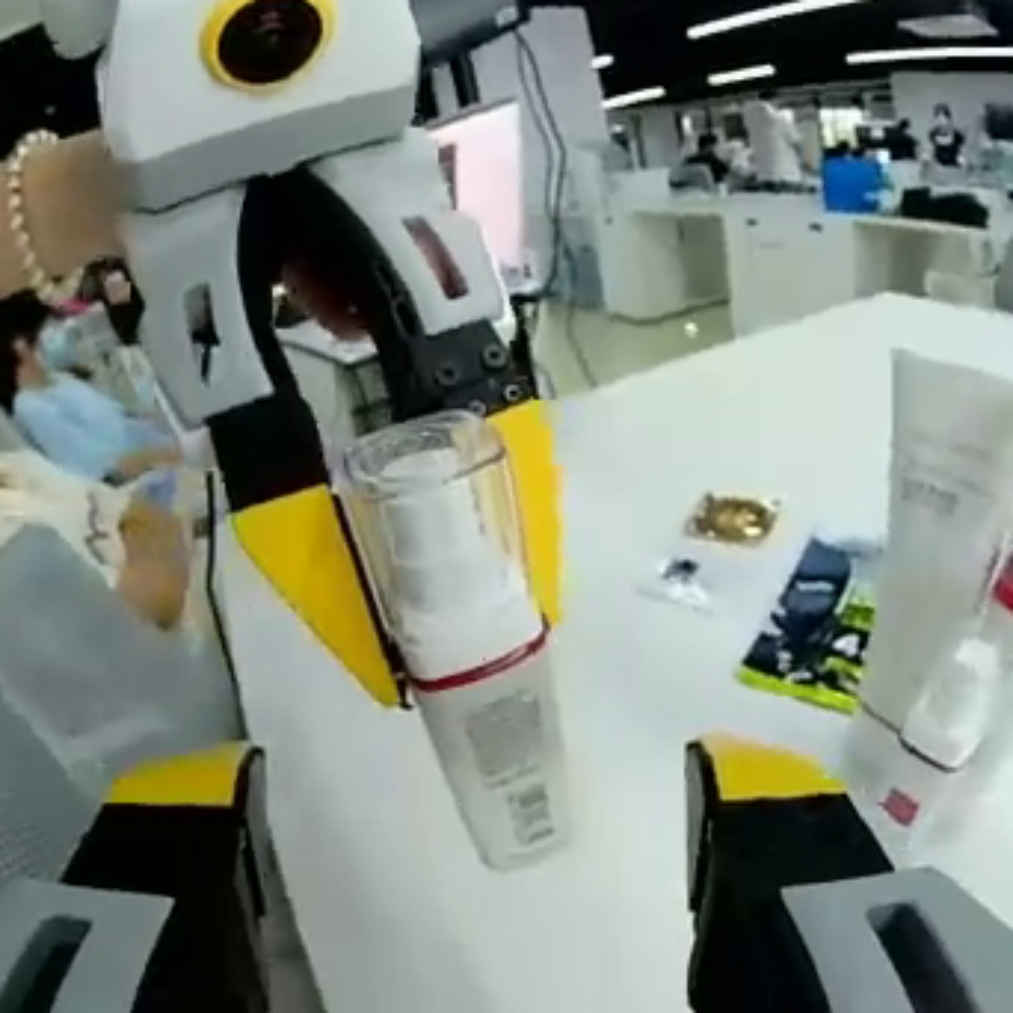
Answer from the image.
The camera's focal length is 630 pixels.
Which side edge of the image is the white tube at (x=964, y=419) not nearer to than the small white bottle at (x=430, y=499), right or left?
left
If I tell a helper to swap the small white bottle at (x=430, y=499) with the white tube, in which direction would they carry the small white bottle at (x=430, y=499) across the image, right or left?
right
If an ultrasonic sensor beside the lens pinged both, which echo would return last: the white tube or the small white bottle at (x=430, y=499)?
the white tube
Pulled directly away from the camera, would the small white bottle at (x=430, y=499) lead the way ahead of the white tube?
no
